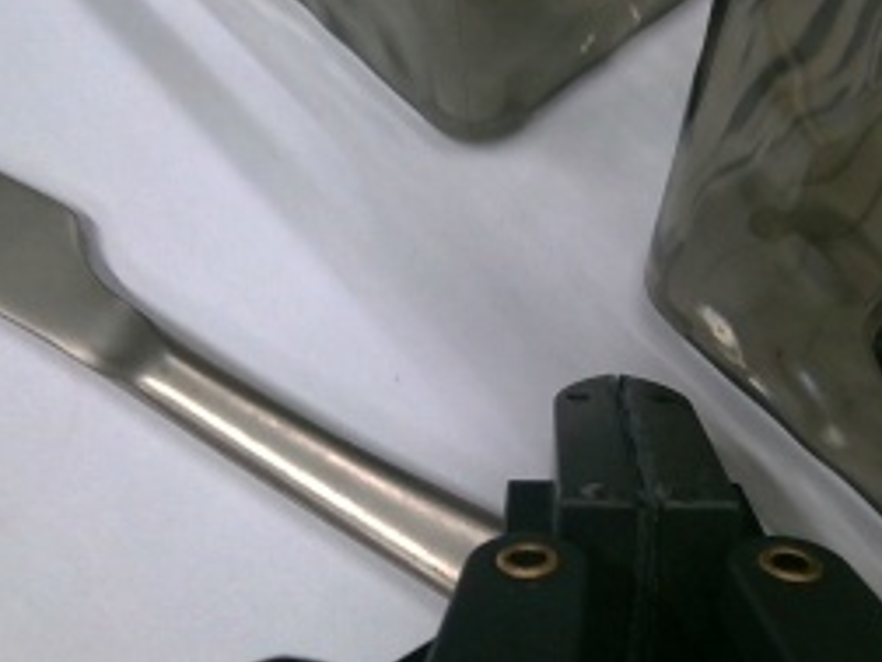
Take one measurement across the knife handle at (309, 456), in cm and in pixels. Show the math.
True size ≈ 1.1 cm
Edges: (287, 496), (325, 429)
Apparent size = √((325 − 287)² + (496 − 429)²) = 77 px
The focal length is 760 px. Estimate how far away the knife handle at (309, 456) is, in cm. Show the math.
Depth = focal length × true size ÷ apparent size = 760 × 1.1 ÷ 77 = 10.9 cm
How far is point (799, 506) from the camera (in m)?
0.112
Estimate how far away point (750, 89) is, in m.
0.077
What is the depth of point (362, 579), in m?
0.108
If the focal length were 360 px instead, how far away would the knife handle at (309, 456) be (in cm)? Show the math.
Depth = focal length × true size ÷ apparent size = 360 × 1.1 ÷ 77 = 5.1 cm
